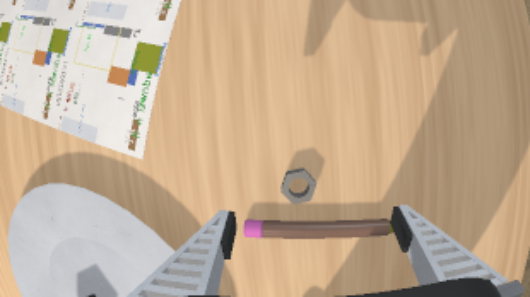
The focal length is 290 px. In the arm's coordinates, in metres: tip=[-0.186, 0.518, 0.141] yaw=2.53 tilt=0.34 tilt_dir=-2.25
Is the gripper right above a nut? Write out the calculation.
Nut: pixel (298, 195)
Going straight down, the gripper lands at: (304, 181)
Gap right in the picture ≈ -0.003 m
Gap up in the picture ≈ -0.007 m
Picture right, in the arm's axes = (cos(yaw), sin(yaw)) = (cos(2.53), sin(2.53)) = (-0.819, 0.574)
Picture up, in the arm's axes = (-sin(yaw), cos(yaw)) = (-0.574, -0.819)
Move = gap right × picture right + gap up × picture up = -0.003 × (-0.819, 0.574) + (-0.007) × (-0.574, -0.819) = (0.006, 0.004) m
Target = tip + move = (-0.186, 0.518) + (0.006, 0.004) = (-0.180, 0.522) m
Length of the move = √(0.006² + 0.004²) = 0.007 m
Lined up (within 0.02 m)? 0.007 < 0.02, so yes
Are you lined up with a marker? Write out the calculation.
Marker: pixel (317, 229)
Going straight down, the gripper lands at: (304, 181)
Gap right in the picture ≈ 0.008 m
Gap up in the picture ≈ -0.029 m
Picture right, in the arm's axes = (cos(yaw), sin(yaw)) = (cos(2.53), sin(2.53)) = (-0.819, 0.574)
Picture up, in the arm's axes = (-sin(yaw), cos(yaw)) = (-0.574, -0.819)
Move = gap right × picture right + gap up × picture up = 0.008 × (-0.819, 0.574) + (-0.029) × (-0.574, -0.819) = (0.010, 0.028) m
Target = tip + move = (-0.186, 0.518) + (0.010, 0.028) = (-0.176, 0.546) m
Length of the move = √(0.010² + 0.028²) = 0.030 m
Lined up (within 0.02 m)? 0.030 ≥ 0.02, so no
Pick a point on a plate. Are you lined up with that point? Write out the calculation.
Plate: pixel (81, 263)
Going straight down, the gripper lands at: (304, 181)
Gap right in the picture ≈ -0.183 m
Gap up in the picture ≈ -0.076 m
Picture right, in the arm's axes = (cos(yaw), sin(yaw)) = (cos(2.53), sin(2.53)) = (-0.819, 0.574)
Picture up, in the arm's axes = (-sin(yaw), cos(yaw)) = (-0.574, -0.819)
Move = gap right × picture right + gap up × picture up = -0.183 × (-0.819, 0.574) + (-0.076) × (-0.574, -0.819) = (0.194, -0.043) m
Target = tip + move = (-0.186, 0.518) + (0.194, -0.043) = (0.008, 0.475) m
Length of the move = √(0.194² + (-0.043)²) = 0.199 m
Lined up (within 0.02 m)? 0.199 ≥ 0.02, so no
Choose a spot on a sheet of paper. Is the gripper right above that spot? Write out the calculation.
Sheet of paper: pixel (84, 11)
Going straight down, the gripper lands at: (304, 181)
Gap right in the picture ≈ -0.165 m
Gap up in the picture ≈ 0.127 m
Picture right, in the arm's axes = (cos(yaw), sin(yaw)) = (cos(2.53), sin(2.53)) = (-0.819, 0.574)
Picture up, in the arm's axes = (-sin(yaw), cos(yaw)) = (-0.574, -0.819)
Move = gap right × picture right + gap up × picture up = -0.165 × (-0.819, 0.574) + 0.127 × (-0.574, -0.819) = (0.062, -0.199) m
Target = tip + move = (-0.186, 0.518) + (0.062, -0.199) = (-0.124, 0.319) m
Length of the move = √(0.062² + (-0.199)²) = 0.208 m
Lined up (within 0.02 m)? 0.208 ≥ 0.02, so no
